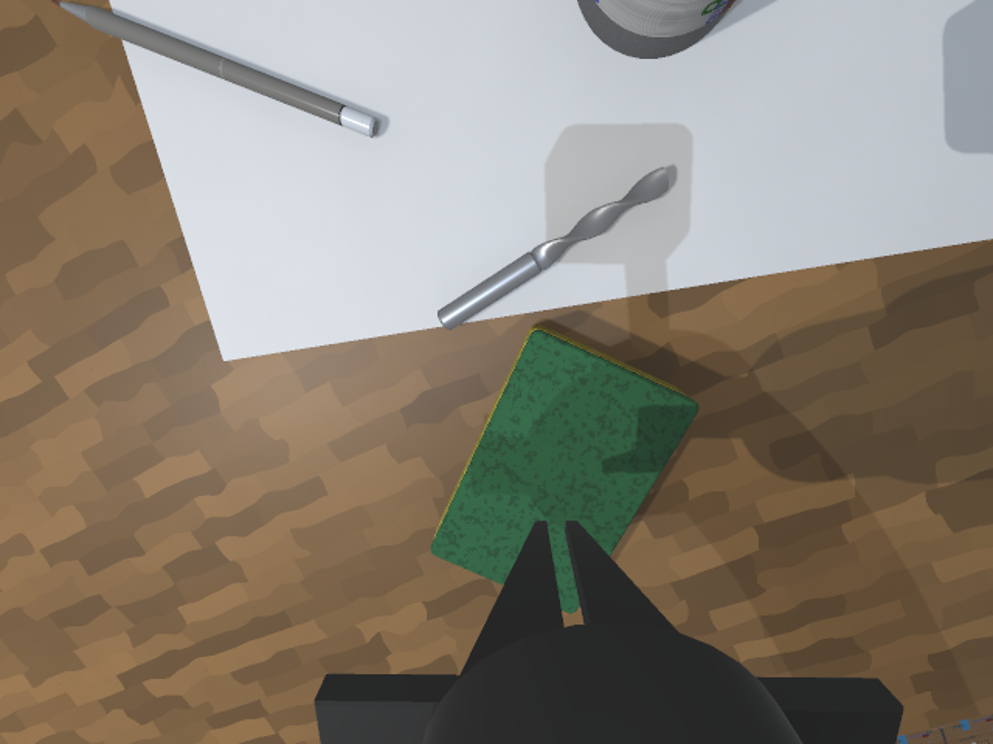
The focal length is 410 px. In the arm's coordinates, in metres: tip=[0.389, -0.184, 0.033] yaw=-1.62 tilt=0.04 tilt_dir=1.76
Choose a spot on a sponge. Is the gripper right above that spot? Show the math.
Sponge: at (560, 458)
Where the gripper would land: (550, 477)
Error right in the image: about 0.005 m
Error up in the image: about 0.009 m
Image right, in the arm's axes = (cos(yaw), sin(yaw)) = (cos(-1.62), sin(-1.62)) = (-0.049, -0.999)
Image up, in the arm's axes = (-sin(yaw), cos(yaw)) = (0.999, -0.049)
Move = error right * image right + error up * image up = 0.005 * (-0.049, -0.999) + 0.009 * (0.999, -0.049) = (0.009, -0.005) m
Goal = tip + move = (0.389, -0.184) + (0.009, -0.005) = (0.398, -0.189) m
Length of the move = sqrt(0.009^2 + (-0.005)^2) = 0.010 m
Lined up (within 0.02 m)? 0.010 < 0.02, so yes
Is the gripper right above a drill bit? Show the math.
Drill bit: at (550, 251)
Where the gripper would land: (550, 477)
Error right in the image: about 0.000 m
Error up in the image: about 0.093 m
Image right, in the arm's axes = (cos(yaw), sin(yaw)) = (cos(-1.62), sin(-1.62)) = (-0.049, -0.999)
Image up, in the arm's axes = (-sin(yaw), cos(yaw)) = (0.999, -0.049)
Move = error right * image right + error up * image up = 0.000 * (-0.049, -0.999) + 0.093 * (0.999, -0.049) = (0.093, -0.005) m
Goal = tip + move = (0.389, -0.184) + (0.093, -0.005) = (0.482, -0.189) m
Length of the move = sqrt(0.093^2 + (-0.005)^2) = 0.093 m
Lined up (within 0.02 m)? 0.093 >= 0.02, so no
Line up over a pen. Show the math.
Pen: at (224, 68)
Where the gripper would land: (550, 477)
Error right in the image: about -0.128 m
Error up in the image: about 0.166 m
Image right, in the arm's axes = (cos(yaw), sin(yaw)) = (cos(-1.62), sin(-1.62)) = (-0.049, -0.999)
Image up, in the arm's axes = (-sin(yaw), cos(yaw)) = (0.999, -0.049)
Move = error right * image right + error up * image up = -0.128 * (-0.049, -0.999) + 0.166 * (0.999, -0.049) = (0.172, 0.120) m
Goal = tip + move = (0.389, -0.184) + (0.172, 0.120) = (0.561, -0.064) m
Length of the move = sqrt(0.172^2 + 0.120^2) = 0.210 m
Lined up already (within 0.02 m)? 0.210 >= 0.02, so no
